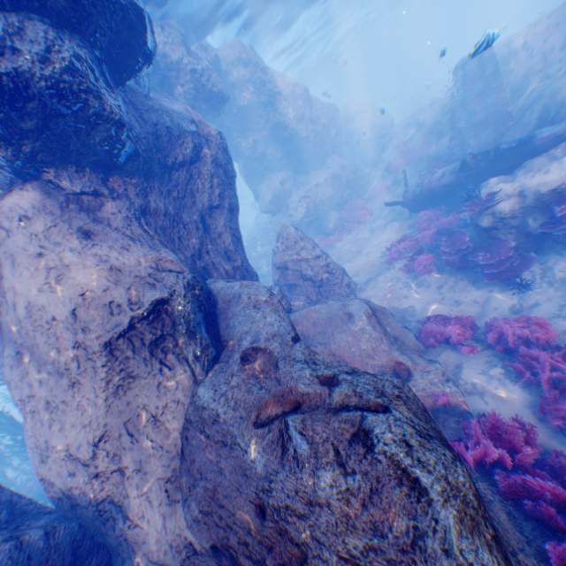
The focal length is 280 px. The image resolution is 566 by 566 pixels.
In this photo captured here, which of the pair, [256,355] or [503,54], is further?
[503,54]

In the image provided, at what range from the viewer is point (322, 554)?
2.64 meters

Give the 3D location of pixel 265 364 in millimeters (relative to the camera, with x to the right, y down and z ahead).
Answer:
(-290, 1375, 4758)

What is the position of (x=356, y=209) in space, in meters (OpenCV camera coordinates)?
(5.19, -5.19, 19.91)

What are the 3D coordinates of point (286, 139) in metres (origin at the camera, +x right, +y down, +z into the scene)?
(0.28, -9.96, 19.61)

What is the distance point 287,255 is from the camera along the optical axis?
11.3 meters

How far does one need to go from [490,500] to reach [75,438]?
6166mm

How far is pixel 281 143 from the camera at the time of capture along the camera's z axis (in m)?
20.0

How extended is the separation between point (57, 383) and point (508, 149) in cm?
1501

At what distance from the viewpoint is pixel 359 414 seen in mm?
3133

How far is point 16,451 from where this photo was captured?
42.1ft

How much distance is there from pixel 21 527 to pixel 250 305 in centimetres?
503

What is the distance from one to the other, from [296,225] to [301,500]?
58.8 feet

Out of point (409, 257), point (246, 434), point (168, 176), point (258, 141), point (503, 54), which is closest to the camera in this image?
point (246, 434)

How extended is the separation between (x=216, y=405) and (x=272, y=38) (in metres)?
25.5

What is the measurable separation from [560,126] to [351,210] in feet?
38.0

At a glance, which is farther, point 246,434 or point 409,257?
point 409,257

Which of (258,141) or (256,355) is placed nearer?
(256,355)

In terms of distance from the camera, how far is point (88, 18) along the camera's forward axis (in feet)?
15.3

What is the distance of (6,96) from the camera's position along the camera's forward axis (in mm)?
4332

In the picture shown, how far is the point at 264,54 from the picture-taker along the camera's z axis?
22047mm

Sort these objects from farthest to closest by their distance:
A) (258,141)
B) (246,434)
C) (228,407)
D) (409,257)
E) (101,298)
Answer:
(258,141) → (409,257) → (101,298) → (228,407) → (246,434)

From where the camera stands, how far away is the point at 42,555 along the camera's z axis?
153 inches
